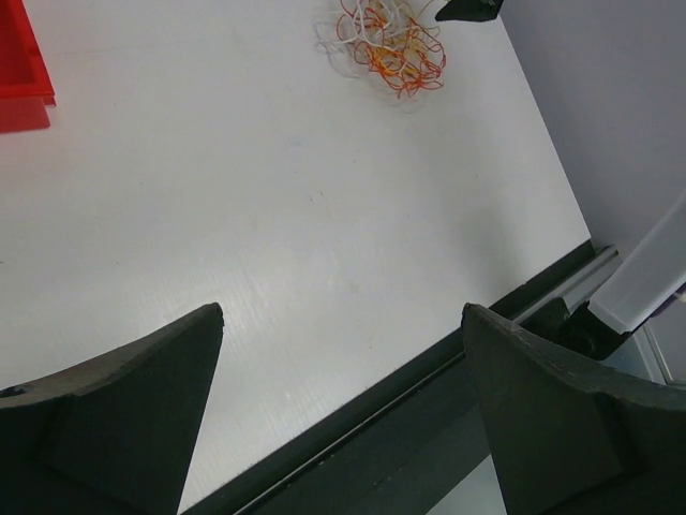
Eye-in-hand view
The camera is separated from the spot at (x=560, y=149) by 31.6in.
Of the spot at (x=580, y=144) and the spot at (x=147, y=428), the lower depth value goes to the spot at (x=147, y=428).
The distance between the lens and the spot at (x=145, y=293) is 15.8in.
